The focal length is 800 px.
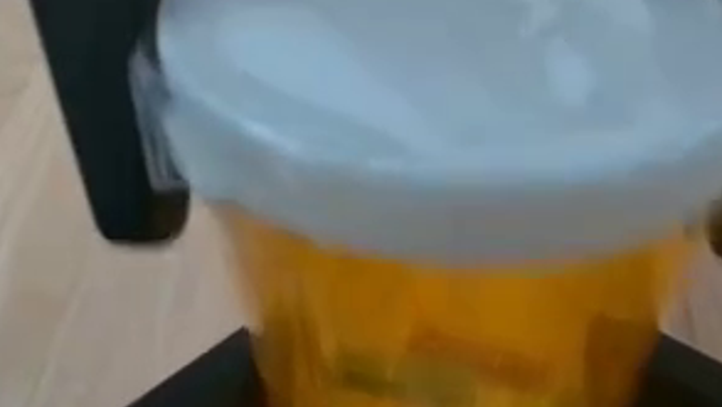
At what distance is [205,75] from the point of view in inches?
2.24

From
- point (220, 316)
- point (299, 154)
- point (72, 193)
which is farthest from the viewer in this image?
point (72, 193)

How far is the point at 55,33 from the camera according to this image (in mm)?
64

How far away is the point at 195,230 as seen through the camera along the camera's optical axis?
0.209 metres

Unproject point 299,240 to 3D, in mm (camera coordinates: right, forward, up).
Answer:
(-4, 57, -3)

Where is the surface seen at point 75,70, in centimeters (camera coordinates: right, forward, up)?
(-2.3, 6.5, 1.1)

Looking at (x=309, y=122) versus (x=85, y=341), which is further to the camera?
(x=85, y=341)

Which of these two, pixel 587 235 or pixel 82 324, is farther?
pixel 82 324

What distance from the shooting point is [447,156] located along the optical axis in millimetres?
50

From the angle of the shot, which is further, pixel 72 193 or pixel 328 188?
pixel 72 193

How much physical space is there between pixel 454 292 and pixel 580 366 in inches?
0.67

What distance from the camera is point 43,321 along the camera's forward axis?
0.647 feet

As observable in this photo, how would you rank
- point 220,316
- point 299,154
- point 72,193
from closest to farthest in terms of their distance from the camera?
point 299,154 < point 220,316 < point 72,193

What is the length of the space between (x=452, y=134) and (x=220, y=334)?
147 millimetres

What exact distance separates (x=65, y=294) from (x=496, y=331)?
0.165 meters

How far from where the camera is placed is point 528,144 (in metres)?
0.051

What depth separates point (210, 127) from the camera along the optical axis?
5.5cm

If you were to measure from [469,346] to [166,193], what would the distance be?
0.100 feet

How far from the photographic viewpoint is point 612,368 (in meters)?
0.071

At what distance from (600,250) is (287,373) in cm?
3.5

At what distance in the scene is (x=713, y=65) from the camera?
5.6 cm

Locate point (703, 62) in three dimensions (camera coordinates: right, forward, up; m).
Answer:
(0.024, 0.056, 0.010)
